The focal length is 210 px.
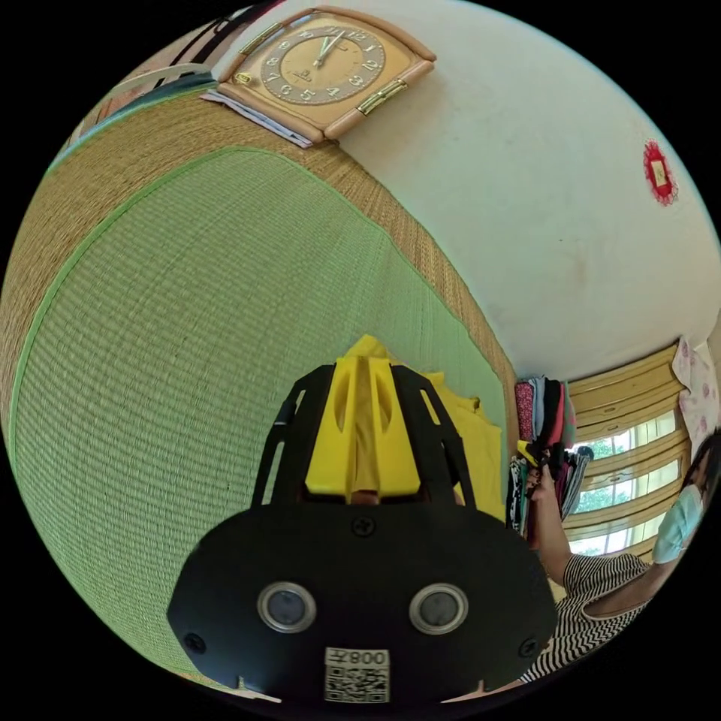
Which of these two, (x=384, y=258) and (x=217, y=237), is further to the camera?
(x=384, y=258)

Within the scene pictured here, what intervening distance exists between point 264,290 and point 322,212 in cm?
19.9

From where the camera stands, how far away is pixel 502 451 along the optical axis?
0.670 metres

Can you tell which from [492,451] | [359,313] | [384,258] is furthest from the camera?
[492,451]

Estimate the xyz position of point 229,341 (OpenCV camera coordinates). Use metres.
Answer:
(-0.126, -0.023, 0.174)

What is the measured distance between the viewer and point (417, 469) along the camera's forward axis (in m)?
0.067

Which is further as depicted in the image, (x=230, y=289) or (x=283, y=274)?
(x=283, y=274)

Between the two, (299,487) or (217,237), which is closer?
(299,487)

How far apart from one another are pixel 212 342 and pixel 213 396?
4.9 cm

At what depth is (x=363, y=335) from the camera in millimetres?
293

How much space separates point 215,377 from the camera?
0.160 m

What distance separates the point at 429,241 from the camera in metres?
0.601

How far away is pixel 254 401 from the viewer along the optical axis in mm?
178

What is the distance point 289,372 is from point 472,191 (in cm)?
71.9

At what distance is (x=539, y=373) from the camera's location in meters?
1.266

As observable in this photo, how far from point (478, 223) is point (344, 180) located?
0.468 m

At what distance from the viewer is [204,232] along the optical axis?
0.166 meters

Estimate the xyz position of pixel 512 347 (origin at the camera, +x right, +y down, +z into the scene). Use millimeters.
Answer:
(888, -110, 1073)

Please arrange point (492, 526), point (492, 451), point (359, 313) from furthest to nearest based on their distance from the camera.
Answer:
point (492, 451), point (359, 313), point (492, 526)

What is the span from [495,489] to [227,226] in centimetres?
87.7

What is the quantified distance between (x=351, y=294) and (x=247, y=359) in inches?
6.93

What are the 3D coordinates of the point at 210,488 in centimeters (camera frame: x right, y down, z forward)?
(-12.5, 10.0, 12.8)

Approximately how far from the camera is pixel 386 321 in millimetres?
338
